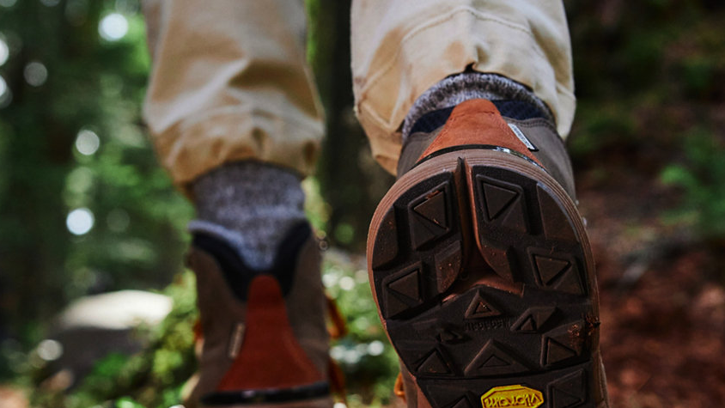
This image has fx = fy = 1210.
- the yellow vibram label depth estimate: 65 cm
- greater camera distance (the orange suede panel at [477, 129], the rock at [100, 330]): the rock
